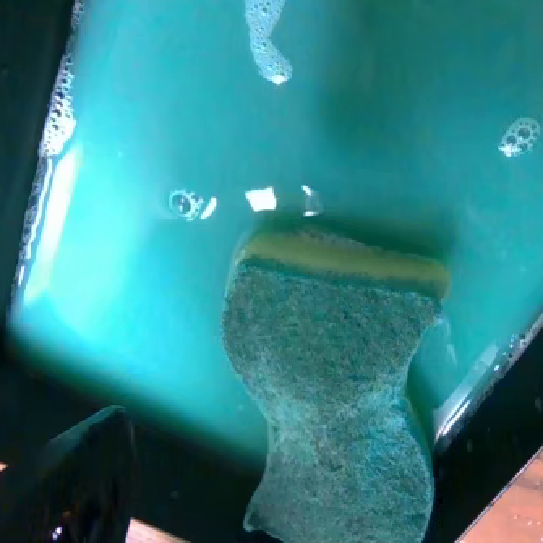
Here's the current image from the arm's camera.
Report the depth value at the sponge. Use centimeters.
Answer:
15.5
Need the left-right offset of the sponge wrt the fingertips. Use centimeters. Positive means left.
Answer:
0.2
